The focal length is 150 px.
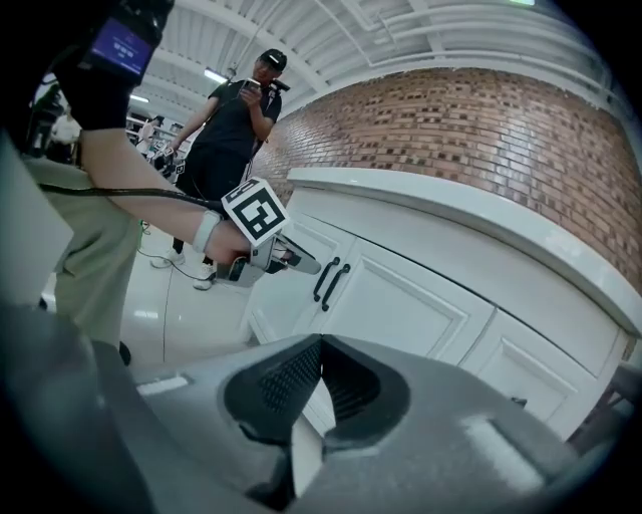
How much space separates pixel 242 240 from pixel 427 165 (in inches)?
37.90

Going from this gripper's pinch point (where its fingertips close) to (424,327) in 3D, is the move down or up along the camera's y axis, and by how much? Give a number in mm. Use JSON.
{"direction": "down", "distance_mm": 66}

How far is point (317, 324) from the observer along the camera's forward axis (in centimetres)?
35.5

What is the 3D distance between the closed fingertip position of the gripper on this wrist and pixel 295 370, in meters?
0.039

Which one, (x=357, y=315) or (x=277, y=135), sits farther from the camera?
(x=277, y=135)

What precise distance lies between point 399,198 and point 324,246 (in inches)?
8.37

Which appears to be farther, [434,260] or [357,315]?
[357,315]

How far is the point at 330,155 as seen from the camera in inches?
46.17

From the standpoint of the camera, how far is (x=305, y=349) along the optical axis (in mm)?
82

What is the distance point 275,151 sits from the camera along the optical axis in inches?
80.32

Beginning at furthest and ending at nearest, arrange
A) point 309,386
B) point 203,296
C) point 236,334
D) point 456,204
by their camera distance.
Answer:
point 203,296 → point 236,334 → point 456,204 → point 309,386

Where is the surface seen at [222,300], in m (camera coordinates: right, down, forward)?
(-0.610, 0.270, 0.809)

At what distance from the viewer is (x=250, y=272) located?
226 mm

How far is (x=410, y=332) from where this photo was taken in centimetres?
22.4

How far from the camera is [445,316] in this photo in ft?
0.634

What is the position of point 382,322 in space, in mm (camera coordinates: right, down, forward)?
(114, 125, 260)

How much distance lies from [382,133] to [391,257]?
112.1 centimetres

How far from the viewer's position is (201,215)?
172 millimetres

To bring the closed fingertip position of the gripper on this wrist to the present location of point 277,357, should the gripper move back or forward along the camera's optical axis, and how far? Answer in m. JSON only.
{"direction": "back", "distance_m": 0.041}

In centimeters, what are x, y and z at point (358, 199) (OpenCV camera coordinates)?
(8.9, -13.9, 35.0)

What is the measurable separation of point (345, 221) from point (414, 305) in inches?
9.40

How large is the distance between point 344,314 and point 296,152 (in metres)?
1.892

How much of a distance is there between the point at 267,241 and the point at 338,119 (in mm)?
1714

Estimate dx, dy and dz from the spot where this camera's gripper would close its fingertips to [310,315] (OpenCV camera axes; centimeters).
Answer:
(-2.3, 10.0, 27.0)

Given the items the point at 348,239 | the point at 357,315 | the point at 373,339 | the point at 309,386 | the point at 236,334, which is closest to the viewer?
the point at 309,386

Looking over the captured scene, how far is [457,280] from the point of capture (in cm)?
19.2

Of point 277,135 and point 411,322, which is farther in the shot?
point 277,135
